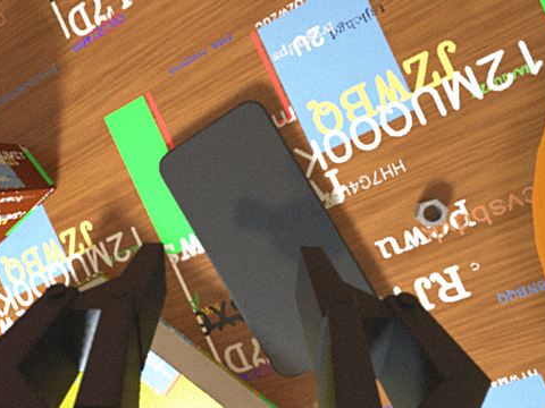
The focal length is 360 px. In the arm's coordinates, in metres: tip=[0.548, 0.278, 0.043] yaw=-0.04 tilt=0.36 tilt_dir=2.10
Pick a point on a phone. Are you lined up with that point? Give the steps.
Phone: pixel (257, 223)
Spot straight below the gripper: (262, 228)
Error right in the picture ≈ -0.003 m
Error up in the picture ≈ 0.003 m
Picture right, in the arm's axes = (cos(yaw), sin(yaw)) = (cos(-0.04), sin(-0.04)) = (0.999, -0.040)
Picture up, in the arm's axes = (-sin(yaw), cos(yaw)) = (0.040, 0.999)
Move = error right * picture right + error up * picture up = -0.003 * (0.999, -0.040) + 0.003 * (0.040, 0.999) = (-0.003, 0.003) m
Target = tip + move = (0.548, 0.278) + (-0.003, 0.003) = (0.545, 0.281) m
Distance to move = sqrt((-0.003)^2 + 0.003^2) = 0.004 m
Lined up (within 0.02 m)? 0.004 < 0.02, so yes
